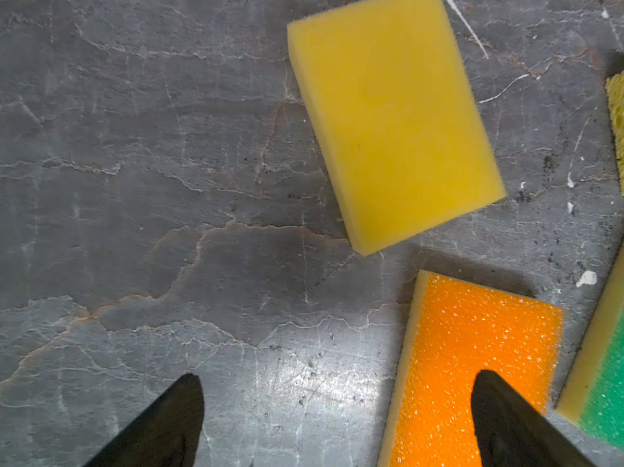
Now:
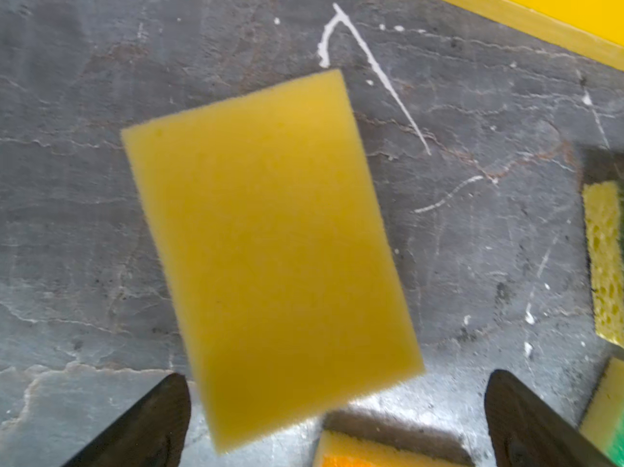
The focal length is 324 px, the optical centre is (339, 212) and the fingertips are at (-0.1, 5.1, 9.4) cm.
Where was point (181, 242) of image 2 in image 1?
[332, 104]
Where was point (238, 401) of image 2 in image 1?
[376, 217]
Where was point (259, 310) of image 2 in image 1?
[388, 152]
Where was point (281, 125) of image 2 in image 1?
[397, 20]
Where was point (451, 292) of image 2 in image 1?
[509, 164]
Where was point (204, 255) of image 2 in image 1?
[348, 113]
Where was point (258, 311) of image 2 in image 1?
[387, 152]
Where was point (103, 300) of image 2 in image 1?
[250, 173]
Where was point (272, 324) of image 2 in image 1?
[397, 162]
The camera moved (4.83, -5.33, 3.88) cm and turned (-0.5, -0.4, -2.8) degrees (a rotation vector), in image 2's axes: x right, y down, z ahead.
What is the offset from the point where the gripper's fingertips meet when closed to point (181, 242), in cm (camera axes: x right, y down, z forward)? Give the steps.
Same point in image 1: (332, 104)
Lens distortion: small
Without the rotation = (332, 104) rotated by (0.5, 0.4, 2.8) degrees = (340, 101)
Parallax in x = 340 - 181 = 159 px
Pixels from centre = 340 - 339 = 1 px
Depth = (focal length * move right - pixels from centre * move ahead) / parallax = (324 * 4.83 - 1 * 3.88) / 159 = (1564.92 - 3.88) / 159 = 1561.04 / 159 = 9.8 cm
Right of the camera = (x - centre x) * depth / focal length = (181 - 339) * 9.8 / 324 = -4.8 cm
Down from the camera = (y - centre y) * depth / focal length = (242 - 212) * 9.8 / 324 = 0.9 cm
Offset = (right, down, depth) - fingertips = (-4.8, 0.9, 9.8) - (-0.1, 5.1, 9.4) = (-4.7, -4.2, 0.4) cm
Between the fingers? no
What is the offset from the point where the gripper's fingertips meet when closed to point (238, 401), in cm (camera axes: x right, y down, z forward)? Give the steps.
Same point in image 1: (376, 217)
Lens distortion: small
Without the rotation = (376, 217) rotated by (0.5, 0.4, 2.8) degrees = (378, 216)
Parallax in y = 216 - 401 = -185 px
Pixels from centre = 216 - 212 = 4 px
Depth = (focal length * move down - pixels from centre * move ahead) / parallax = (324 * (-5.33) - 4 * 3.88) / (-185) = (-1726.92 - 15.52) / (-185) = -1742.44 / (-185) = 9.4 cm
Right of the camera: about -2.9 cm
Down from the camera: about 5.2 cm
Offset = (right, down, depth) - fingertips = (-2.9, 5.2, 9.4) - (-0.1, 5.1, 9.4) = (-2.8, 0.1, 0.0) cm
Between the fingers? maybe
